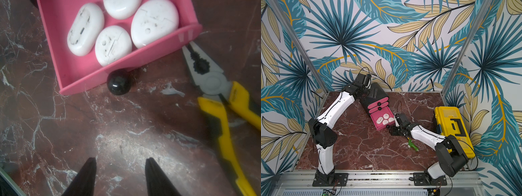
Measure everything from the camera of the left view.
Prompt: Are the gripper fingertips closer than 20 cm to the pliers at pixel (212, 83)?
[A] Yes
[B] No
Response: A

